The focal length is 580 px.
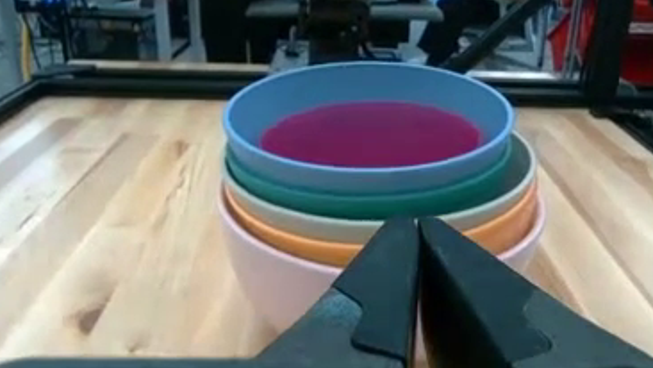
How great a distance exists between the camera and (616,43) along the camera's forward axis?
71.7 centimetres

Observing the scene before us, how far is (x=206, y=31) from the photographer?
106.5 cm

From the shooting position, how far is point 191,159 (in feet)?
1.924

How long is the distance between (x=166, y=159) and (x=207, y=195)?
0.094 meters

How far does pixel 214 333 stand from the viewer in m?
0.357

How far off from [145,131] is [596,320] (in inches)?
19.60

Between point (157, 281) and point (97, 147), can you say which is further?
point (97, 147)

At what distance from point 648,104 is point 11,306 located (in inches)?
29.96

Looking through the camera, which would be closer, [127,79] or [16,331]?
[16,331]

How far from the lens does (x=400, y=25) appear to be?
1055mm

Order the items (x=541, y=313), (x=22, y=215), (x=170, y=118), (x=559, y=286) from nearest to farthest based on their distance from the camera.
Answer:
(x=541, y=313)
(x=559, y=286)
(x=22, y=215)
(x=170, y=118)

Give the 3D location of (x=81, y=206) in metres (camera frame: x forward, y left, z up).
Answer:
(0.497, 0.203, -0.018)

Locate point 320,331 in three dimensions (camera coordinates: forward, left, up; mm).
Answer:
(64, 1, -16)

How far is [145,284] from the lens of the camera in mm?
399

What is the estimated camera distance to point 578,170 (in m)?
0.571

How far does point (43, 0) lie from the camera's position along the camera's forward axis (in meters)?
1.100

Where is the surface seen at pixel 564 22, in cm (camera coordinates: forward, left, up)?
(304.6, -131.6, 89.0)

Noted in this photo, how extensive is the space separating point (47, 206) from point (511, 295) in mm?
495

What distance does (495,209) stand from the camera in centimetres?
26.1

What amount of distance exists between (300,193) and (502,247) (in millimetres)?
99

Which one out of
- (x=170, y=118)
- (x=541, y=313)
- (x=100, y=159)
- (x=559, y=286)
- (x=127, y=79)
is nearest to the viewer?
(x=541, y=313)

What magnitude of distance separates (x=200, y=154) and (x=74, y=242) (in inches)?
6.92

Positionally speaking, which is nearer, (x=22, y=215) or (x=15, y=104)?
(x=22, y=215)
